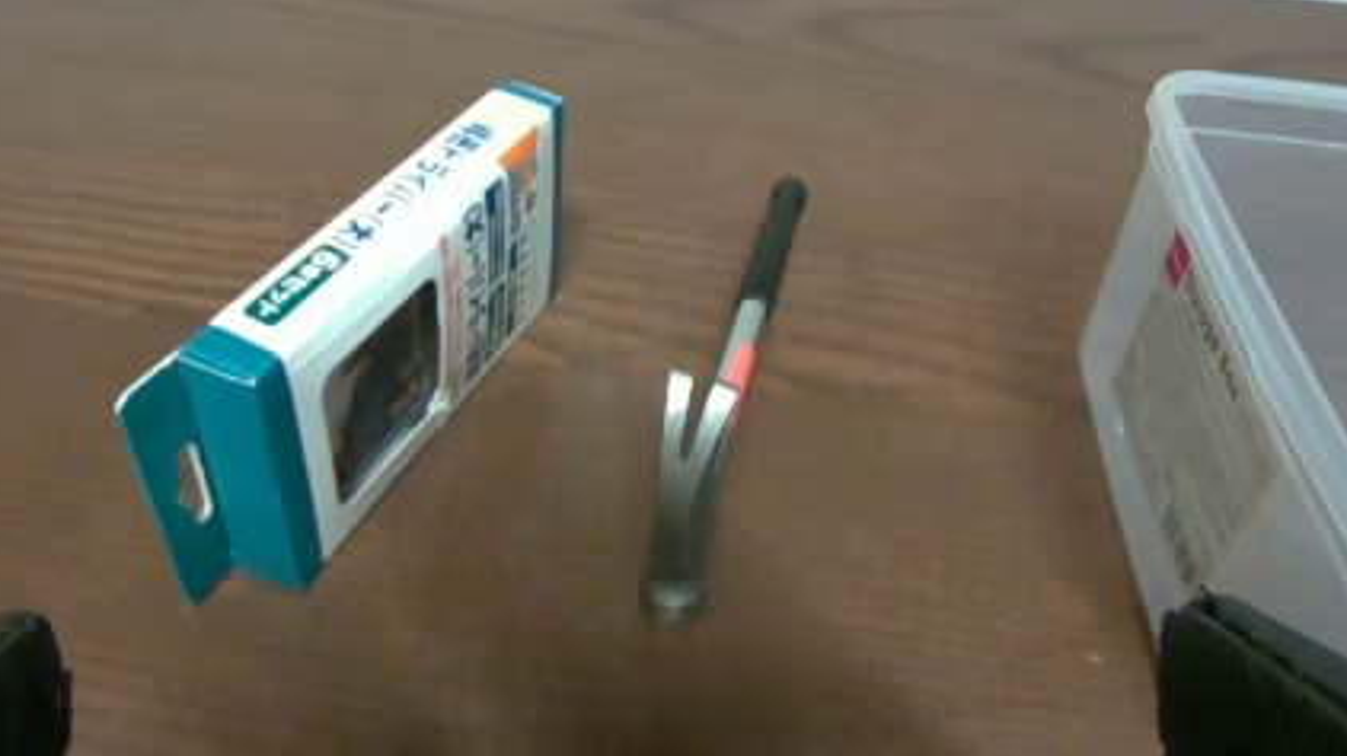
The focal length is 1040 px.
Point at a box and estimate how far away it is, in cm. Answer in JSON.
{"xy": [279, 419], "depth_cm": 22.4}
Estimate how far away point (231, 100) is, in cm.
43.4
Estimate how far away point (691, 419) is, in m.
0.310
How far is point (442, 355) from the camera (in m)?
0.284
